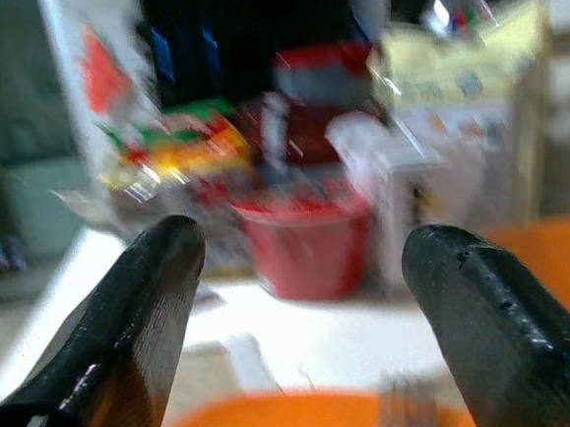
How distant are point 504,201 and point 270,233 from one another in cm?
22.6

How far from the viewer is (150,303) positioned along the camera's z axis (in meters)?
0.066

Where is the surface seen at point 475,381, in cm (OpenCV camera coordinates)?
(3.5, 3.1, 7.4)

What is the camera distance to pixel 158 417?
7.2 cm

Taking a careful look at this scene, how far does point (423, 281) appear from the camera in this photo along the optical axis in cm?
9.4

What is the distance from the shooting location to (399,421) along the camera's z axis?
0.200 metres

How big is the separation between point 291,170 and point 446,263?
1.149 feet

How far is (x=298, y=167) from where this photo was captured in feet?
1.394

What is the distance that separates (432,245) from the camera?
0.291ft

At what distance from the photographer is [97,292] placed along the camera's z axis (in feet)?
0.215

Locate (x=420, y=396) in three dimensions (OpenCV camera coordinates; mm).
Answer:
(75, 102, 221)

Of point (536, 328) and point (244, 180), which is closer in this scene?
point (536, 328)

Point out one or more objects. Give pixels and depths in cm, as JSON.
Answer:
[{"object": "fork", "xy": [409, 411], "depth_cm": 20.7}]

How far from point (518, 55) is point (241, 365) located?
1.122 ft

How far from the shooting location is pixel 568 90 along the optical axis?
16.56 inches

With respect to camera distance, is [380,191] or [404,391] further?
[380,191]

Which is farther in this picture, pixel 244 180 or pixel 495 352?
pixel 244 180

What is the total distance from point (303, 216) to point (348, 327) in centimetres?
9.2
